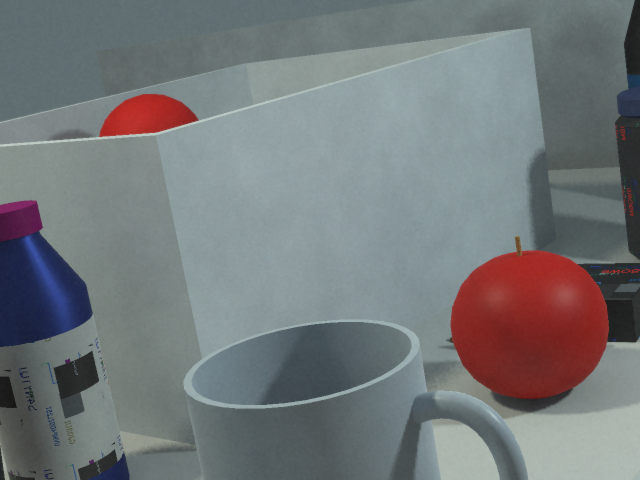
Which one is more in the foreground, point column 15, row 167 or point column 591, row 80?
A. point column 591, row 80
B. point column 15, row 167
B. point column 15, row 167

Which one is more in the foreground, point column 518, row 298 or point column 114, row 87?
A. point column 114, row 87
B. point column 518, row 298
B. point column 518, row 298

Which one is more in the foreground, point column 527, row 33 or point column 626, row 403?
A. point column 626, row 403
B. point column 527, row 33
A. point column 626, row 403

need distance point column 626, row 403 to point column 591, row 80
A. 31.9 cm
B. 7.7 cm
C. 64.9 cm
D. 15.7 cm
C. 64.9 cm

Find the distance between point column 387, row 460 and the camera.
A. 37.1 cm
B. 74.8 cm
A. 37.1 cm

